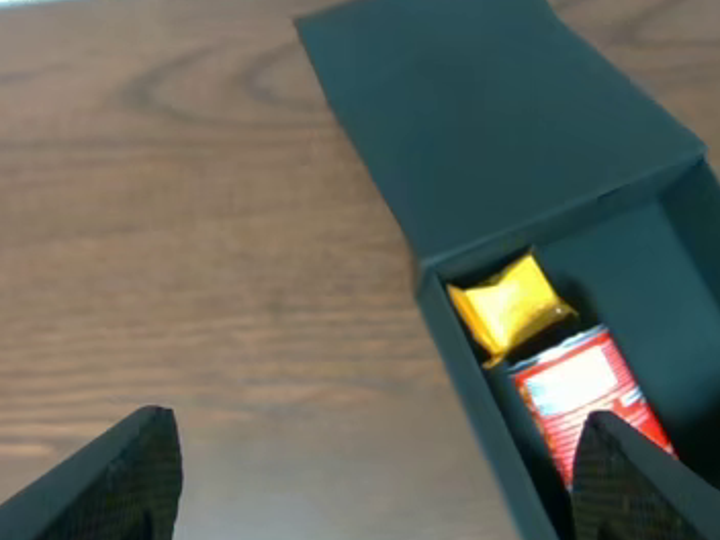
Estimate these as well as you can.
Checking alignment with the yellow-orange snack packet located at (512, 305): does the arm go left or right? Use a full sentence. Relative to the gripper, the yellow-orange snack packet located at (512, 305) is on the right.
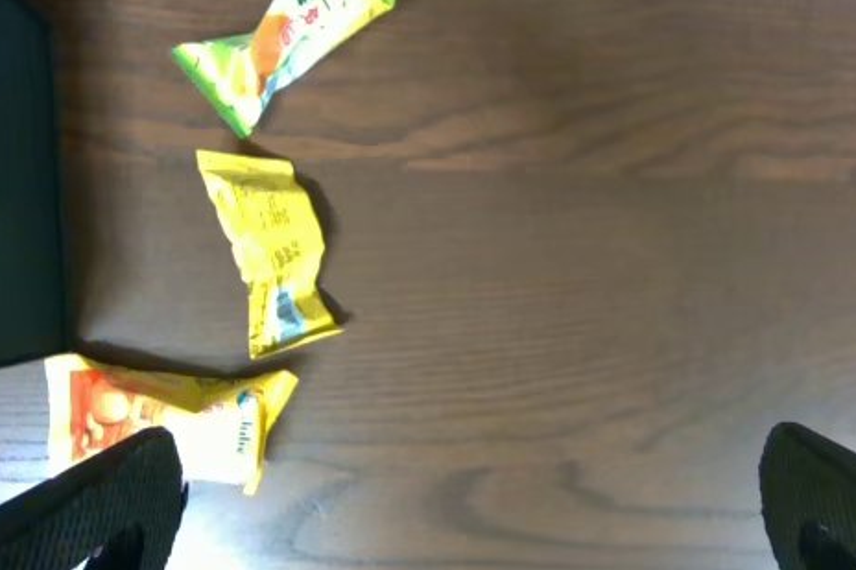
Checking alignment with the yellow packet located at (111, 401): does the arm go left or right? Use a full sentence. Relative to the gripper, the yellow packet located at (111, 401) is on the left.
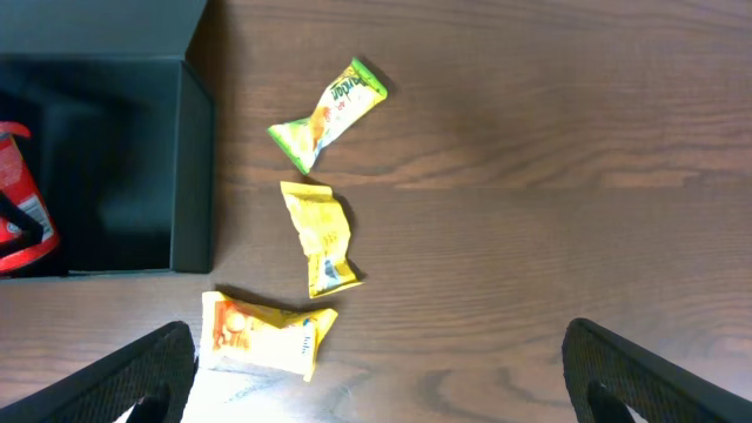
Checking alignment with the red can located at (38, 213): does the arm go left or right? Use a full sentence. Relative to the gripper, the red can located at (38, 213) is on the left.
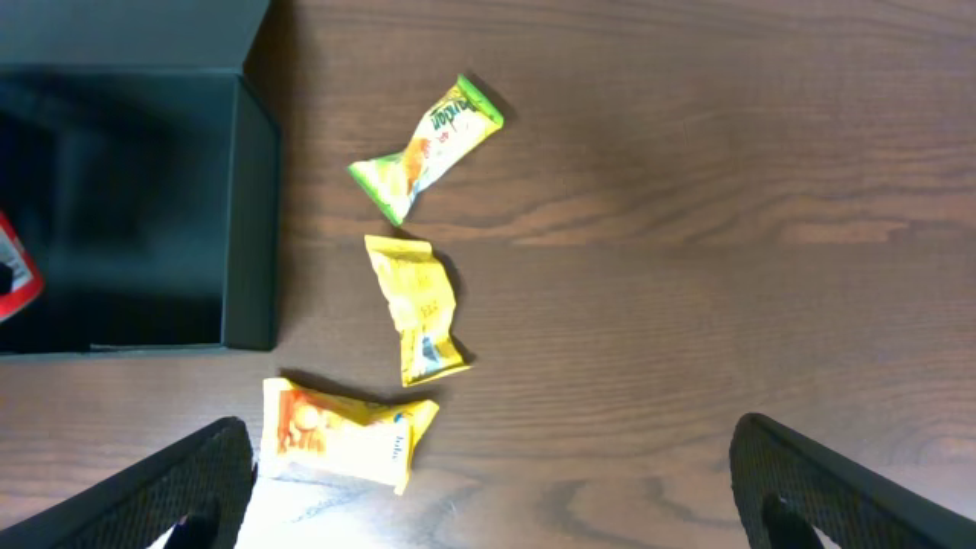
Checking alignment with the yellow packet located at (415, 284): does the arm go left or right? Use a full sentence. Relative to the gripper, the yellow packet located at (415, 284) is on the left.
